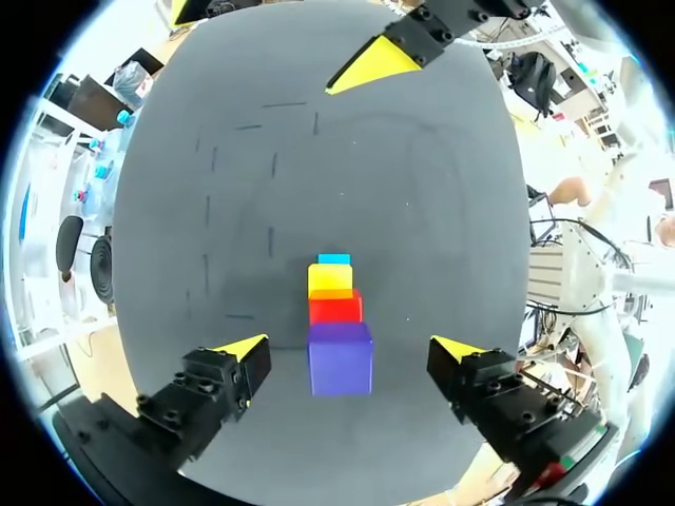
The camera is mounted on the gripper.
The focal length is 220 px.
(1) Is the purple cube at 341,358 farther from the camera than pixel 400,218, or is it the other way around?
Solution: Pixel 400,218
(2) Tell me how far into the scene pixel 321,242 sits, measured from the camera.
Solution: Approximately 9in
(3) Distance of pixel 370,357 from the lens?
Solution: Approximately 3in
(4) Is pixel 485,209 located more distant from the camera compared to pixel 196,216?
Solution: Yes
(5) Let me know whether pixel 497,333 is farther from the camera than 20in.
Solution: No
